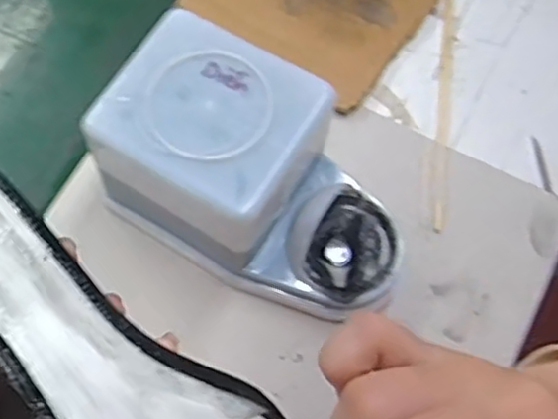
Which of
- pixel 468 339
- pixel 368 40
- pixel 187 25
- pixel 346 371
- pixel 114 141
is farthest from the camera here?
pixel 368 40

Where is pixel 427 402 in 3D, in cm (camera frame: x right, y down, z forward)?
(3.9, 5.2, 18.7)

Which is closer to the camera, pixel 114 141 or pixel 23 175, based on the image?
pixel 114 141

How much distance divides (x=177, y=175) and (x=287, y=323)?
0.133 m

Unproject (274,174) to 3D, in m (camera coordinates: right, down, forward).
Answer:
(-0.004, -0.017, 0.345)

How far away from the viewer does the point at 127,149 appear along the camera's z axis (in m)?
0.344

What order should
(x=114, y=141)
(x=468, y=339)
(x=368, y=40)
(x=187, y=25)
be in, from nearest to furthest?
1. (x=114, y=141)
2. (x=187, y=25)
3. (x=468, y=339)
4. (x=368, y=40)

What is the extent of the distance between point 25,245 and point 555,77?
420 millimetres

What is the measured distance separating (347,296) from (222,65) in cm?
15.1

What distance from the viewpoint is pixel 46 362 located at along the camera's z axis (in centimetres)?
20.8

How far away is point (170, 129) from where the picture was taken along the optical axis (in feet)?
1.149

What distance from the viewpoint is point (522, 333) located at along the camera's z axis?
0.435 meters

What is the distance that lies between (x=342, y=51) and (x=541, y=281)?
20.1 cm

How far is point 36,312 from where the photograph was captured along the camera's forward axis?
0.698 ft

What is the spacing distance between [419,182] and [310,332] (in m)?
0.128

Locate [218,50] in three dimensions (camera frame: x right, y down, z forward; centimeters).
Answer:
(-3.5, -8.7, 37.2)

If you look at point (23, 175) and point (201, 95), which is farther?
point (23, 175)

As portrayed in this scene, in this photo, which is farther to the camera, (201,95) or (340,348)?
(201,95)

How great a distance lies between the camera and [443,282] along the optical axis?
0.444 metres

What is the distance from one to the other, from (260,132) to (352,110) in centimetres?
13.8

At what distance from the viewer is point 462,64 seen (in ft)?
1.667

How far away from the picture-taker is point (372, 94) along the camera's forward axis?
19.33 inches

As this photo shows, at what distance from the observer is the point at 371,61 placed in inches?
19.37
